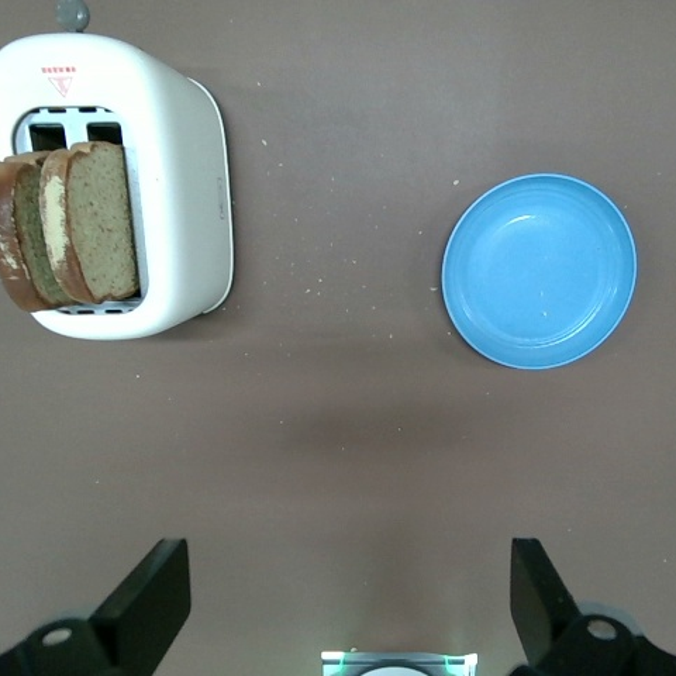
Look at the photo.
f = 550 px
L/R offset from the jaws to the bread slice @ 86,214 = 18.6 cm left
remaining stroke from fingertips to the bread slice @ 86,214 = 20.2 cm
